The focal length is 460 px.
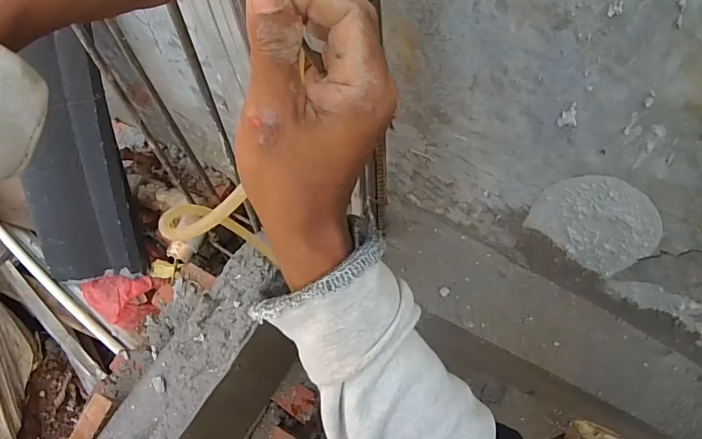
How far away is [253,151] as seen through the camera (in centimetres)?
19.4

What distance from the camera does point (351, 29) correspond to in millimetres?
190

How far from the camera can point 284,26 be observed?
18.5 centimetres

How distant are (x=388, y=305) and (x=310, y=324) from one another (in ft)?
0.13

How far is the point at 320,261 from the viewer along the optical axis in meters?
0.22

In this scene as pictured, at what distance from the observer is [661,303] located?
0.41 m

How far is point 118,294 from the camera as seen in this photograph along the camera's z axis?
0.74 m

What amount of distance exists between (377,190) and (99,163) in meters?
0.43

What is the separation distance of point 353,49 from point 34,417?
87.0 cm

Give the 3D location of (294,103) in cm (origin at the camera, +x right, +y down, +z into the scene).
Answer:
(-2.3, -5.0, 19.0)

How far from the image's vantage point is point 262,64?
186 millimetres

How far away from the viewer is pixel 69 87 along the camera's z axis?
20.71 inches

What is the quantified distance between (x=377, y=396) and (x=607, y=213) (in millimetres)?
270

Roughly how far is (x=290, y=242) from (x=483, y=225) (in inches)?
13.51

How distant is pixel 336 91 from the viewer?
19.3cm

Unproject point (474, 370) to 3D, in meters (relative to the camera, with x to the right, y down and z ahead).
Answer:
(0.186, 0.215, 0.627)

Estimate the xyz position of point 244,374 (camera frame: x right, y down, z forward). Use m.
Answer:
(-0.129, 0.195, 0.539)
